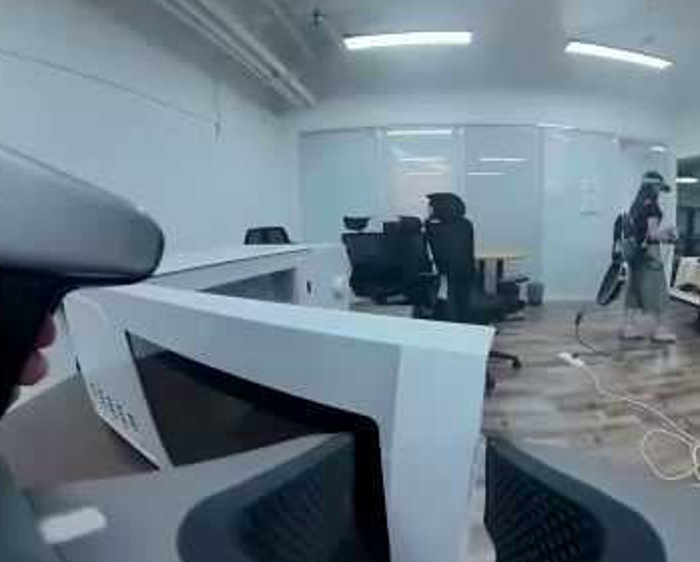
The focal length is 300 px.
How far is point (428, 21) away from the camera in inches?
116.45

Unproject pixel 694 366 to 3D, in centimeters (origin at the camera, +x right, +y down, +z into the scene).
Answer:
(260.3, 65.4, 135.1)

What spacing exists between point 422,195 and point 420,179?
0.703 ft

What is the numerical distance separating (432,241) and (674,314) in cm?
339.7

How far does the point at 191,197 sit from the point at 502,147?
3579 mm

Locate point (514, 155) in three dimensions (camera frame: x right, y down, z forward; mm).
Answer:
(2055, -1666, 3393)

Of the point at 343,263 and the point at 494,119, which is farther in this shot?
the point at 494,119

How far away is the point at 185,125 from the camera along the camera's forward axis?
2.534 meters

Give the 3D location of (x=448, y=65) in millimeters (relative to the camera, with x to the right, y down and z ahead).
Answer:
(1178, -2908, 3443)

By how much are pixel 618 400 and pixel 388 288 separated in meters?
2.235

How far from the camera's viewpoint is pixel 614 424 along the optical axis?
3.775 feet

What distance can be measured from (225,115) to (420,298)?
9.198 ft

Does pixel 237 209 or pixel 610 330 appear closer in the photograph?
pixel 610 330

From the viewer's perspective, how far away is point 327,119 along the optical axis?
4.033 metres

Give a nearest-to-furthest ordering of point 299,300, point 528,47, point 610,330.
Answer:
point 299,300
point 610,330
point 528,47

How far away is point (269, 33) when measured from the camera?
10.474ft

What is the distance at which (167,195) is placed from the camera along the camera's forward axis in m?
2.409

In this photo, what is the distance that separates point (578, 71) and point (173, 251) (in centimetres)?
517.8

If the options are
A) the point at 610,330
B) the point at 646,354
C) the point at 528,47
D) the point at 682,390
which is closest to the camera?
the point at 682,390

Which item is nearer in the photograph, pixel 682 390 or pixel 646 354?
pixel 682 390

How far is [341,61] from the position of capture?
3.778 m

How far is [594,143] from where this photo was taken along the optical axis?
302.9cm

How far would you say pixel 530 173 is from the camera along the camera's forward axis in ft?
11.026
